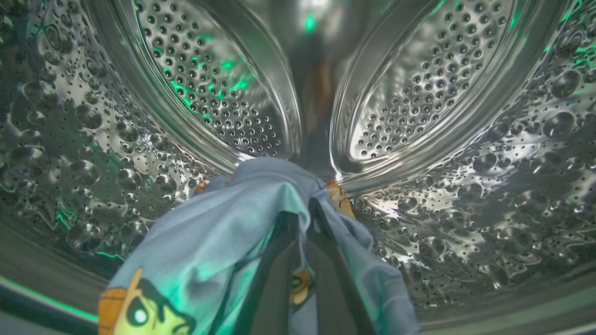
**Question:** Compute the depth of the point at (538, 246) in camera coordinates. Give it in inches.
**Answer:** about 6.3 in

**Question:** Would the point at (545, 69) be farther from the viewpoint than the point at (498, 93)?
**Answer:** no

**Question:** What's the distance to the point at (547, 259) from the camera position (inches)?
**Answer:** about 6.0 in

**Question:** What distance separates the point at (508, 278) from the camera (inches)?
**Answer:** about 6.7 in

**Question:** The point at (457, 135) — depth (inches)?
**Answer:** about 9.3 in

**Question:** what depth is the point at (540, 247) at
Give it in inches.
**Answer:** about 6.2 in

